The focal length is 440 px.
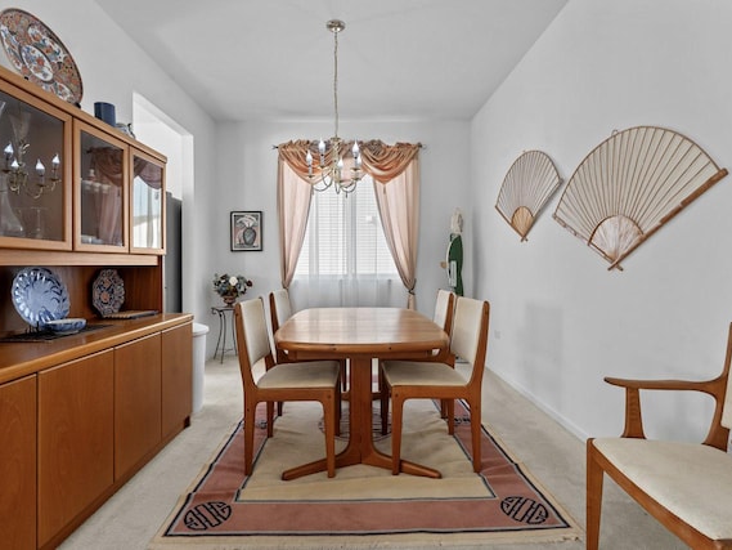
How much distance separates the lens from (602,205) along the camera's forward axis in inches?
99.7

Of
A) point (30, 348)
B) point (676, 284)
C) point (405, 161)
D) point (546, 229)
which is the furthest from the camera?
point (405, 161)

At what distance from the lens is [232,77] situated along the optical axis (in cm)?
387

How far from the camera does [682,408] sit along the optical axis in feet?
6.42

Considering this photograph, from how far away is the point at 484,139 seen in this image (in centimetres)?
464

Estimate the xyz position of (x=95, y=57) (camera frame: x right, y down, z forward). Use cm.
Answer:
(-169, -136, 271)

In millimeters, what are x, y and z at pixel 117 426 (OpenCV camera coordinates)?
(-1105, 675, 1931)

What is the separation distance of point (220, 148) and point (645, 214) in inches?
169

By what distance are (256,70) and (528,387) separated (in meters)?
3.43

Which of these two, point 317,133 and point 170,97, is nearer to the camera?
point 170,97

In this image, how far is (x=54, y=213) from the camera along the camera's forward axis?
1.79m

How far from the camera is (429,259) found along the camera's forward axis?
513 cm

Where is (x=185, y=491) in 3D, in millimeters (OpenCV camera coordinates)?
(-833, 998, 2017)

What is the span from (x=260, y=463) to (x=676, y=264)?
7.23ft

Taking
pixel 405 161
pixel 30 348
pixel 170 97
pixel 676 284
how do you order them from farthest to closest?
pixel 405 161 > pixel 170 97 > pixel 676 284 > pixel 30 348

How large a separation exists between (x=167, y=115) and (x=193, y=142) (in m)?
0.58

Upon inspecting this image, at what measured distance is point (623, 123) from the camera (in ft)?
7.74

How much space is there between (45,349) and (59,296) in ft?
1.94

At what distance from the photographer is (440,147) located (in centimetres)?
510

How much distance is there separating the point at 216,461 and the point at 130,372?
2.23 feet

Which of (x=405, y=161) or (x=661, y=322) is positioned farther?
(x=405, y=161)

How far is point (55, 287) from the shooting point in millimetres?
2079

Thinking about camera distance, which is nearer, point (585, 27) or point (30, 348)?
point (30, 348)
